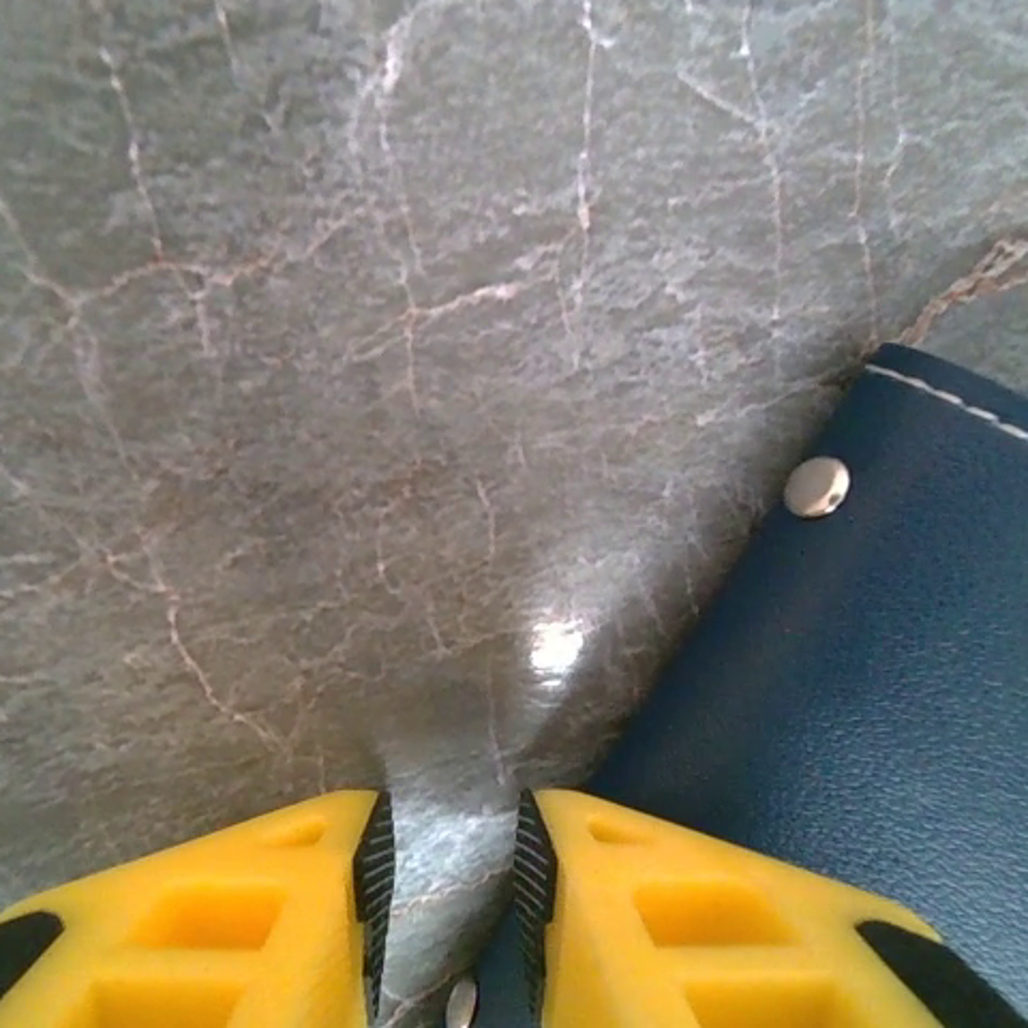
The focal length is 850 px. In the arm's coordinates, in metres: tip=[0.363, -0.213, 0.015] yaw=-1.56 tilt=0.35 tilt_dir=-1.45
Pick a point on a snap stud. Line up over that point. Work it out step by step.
Snap stud: pixel (817, 487)
Where the gripper would land: (448, 816)
Error right in the image ≈ 0.039 m
Error up in the image ≈ 0.036 m
Image right, in the arm's axes = (cos(yaw), sin(yaw)) = (cos(-1.56), sin(-1.56)) = (0.011, -1.000)
Image up, in the arm's axes = (-sin(yaw), cos(yaw)) = (1.000, 0.011)
Move = error right × image right + error up × image up = 0.039 × (0.011, -1.000) + 0.036 × (1.000, 0.011) = (0.036, -0.039) m
Target = tip + move = (0.363, -0.213) + (0.036, -0.039) = (0.399, -0.252) m
Distance to move = √(0.036² + (-0.039)²) = 0.053 m
Lined up before moving (within 0.02 m)? 0.053 ≥ 0.02, so no
